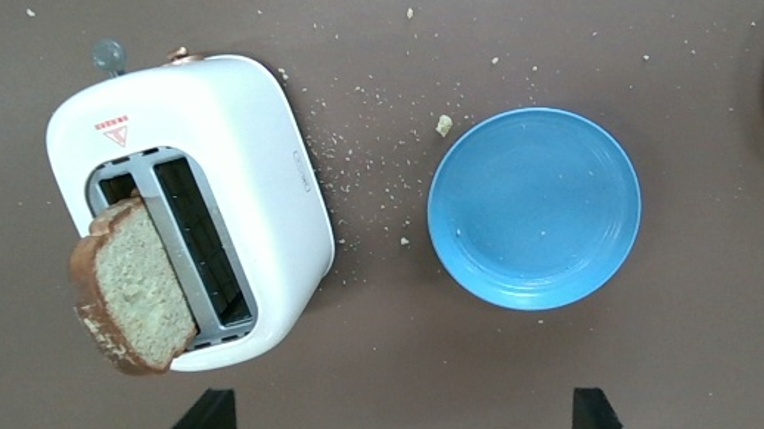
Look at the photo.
Operator: is the toaster at (196, 134) left of the jaws
Return a boolean.
Robot: true
Operator: Along the line the hand is pointing, how far ahead of the fingertips does the blue plate at (534, 199) lie? In m, please. Digits only.
Robot: 0.385
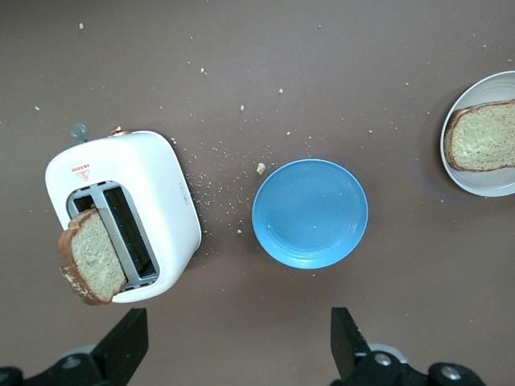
Operator: is the blue plate at (310, 209) left of the jaws
Return a boolean.
Robot: false
Operator: Along the line the hand is pointing, how far ahead of the fingertips does the blue plate at (310, 209) lie? In m, please. Digits only.
Robot: 0.386
